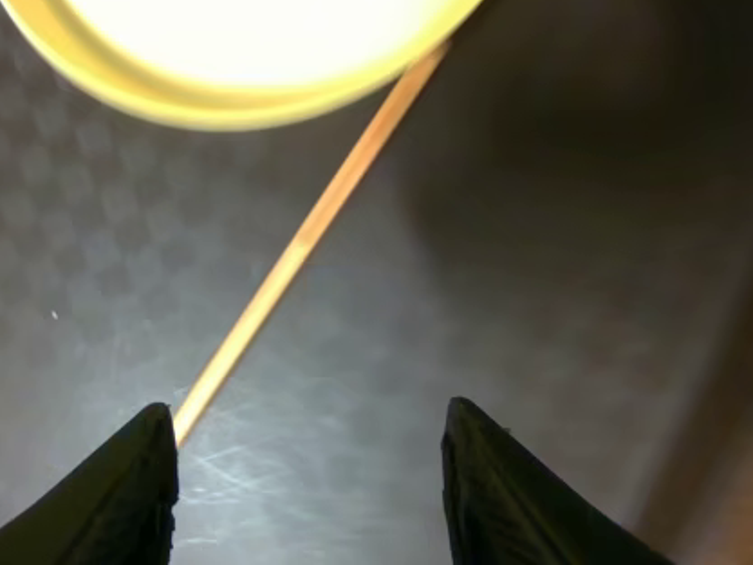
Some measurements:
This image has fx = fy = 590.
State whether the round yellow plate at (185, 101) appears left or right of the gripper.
left
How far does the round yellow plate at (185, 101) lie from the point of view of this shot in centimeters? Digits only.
18.3
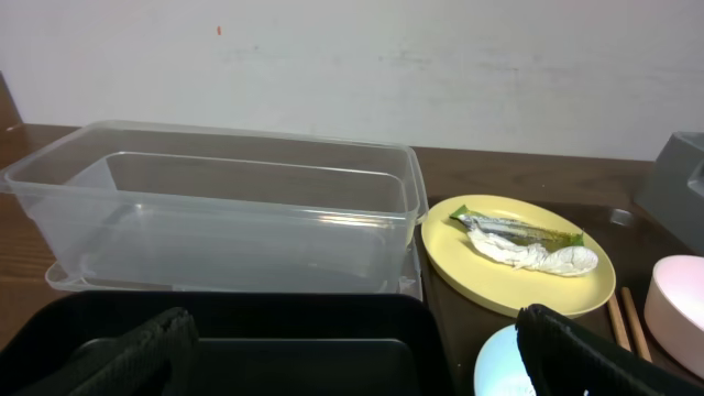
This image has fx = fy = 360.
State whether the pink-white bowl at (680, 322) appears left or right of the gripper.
right
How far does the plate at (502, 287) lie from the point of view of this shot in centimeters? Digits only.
33.3
